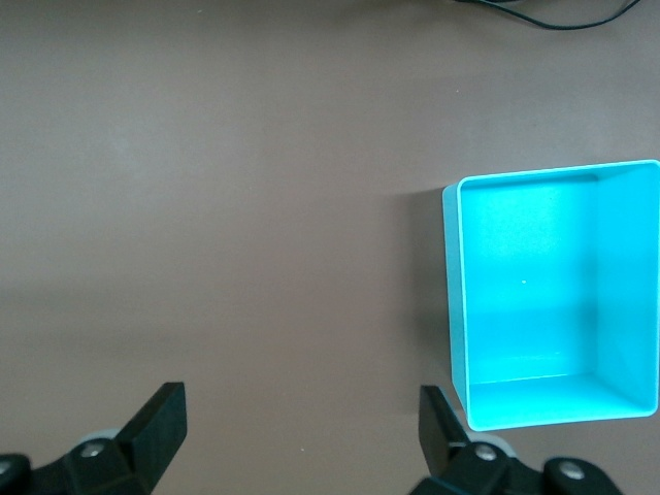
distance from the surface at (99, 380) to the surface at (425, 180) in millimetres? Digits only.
568
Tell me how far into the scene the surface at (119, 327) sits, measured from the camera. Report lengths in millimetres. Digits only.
590
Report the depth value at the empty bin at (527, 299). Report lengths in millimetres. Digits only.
582
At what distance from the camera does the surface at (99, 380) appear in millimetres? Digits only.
600
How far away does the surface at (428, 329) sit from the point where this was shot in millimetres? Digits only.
589
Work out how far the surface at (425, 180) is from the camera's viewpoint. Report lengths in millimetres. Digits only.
563
